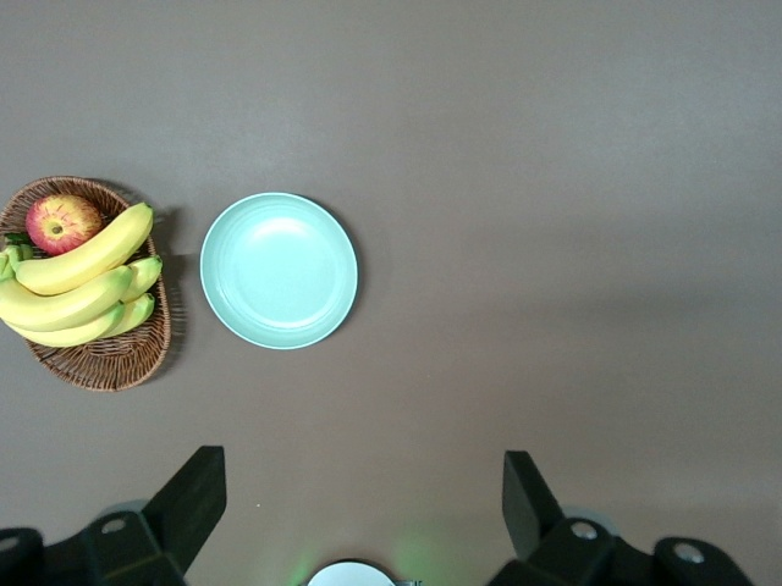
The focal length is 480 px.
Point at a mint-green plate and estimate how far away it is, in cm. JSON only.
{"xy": [279, 270], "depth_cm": 61.0}
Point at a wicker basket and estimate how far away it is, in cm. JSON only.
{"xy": [110, 360], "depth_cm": 64.2}
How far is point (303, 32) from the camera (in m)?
0.547
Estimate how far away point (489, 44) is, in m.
0.542
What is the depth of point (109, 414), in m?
0.675
